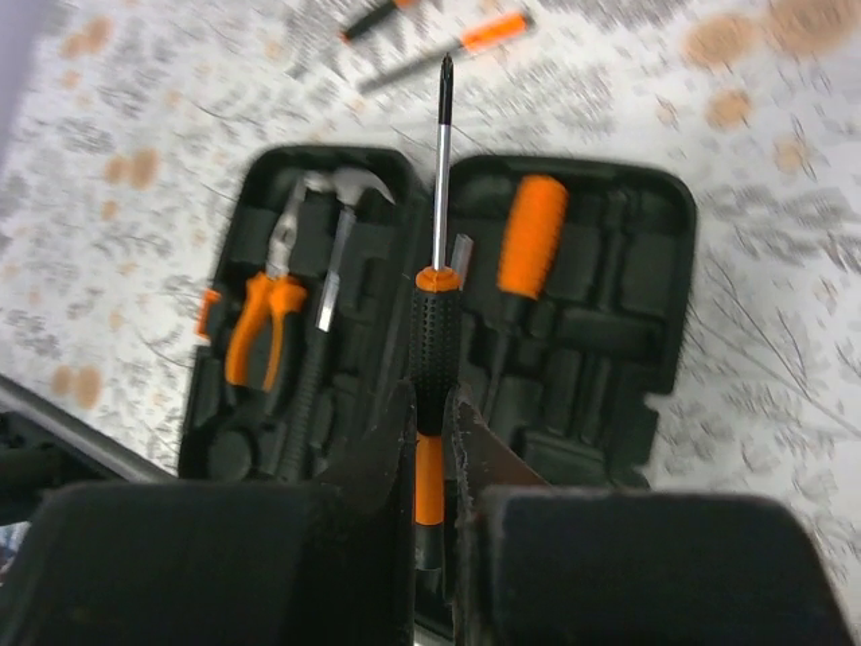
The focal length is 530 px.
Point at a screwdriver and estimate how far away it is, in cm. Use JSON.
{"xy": [435, 326], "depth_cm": 13.3}
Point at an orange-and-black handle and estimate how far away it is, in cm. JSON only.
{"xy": [351, 30], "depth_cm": 36.7}
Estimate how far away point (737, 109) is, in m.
0.27
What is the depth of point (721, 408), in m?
0.25
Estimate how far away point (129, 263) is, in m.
0.46
